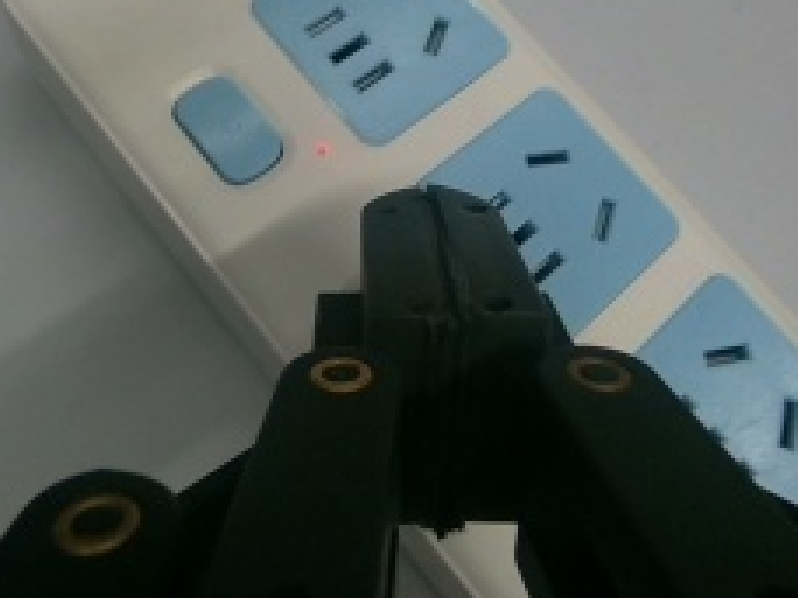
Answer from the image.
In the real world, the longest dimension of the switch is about 0.7 inches.
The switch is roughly 0.5 inches across.
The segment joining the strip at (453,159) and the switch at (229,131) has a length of 1.4 inches.
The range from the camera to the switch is 4.8 inches.
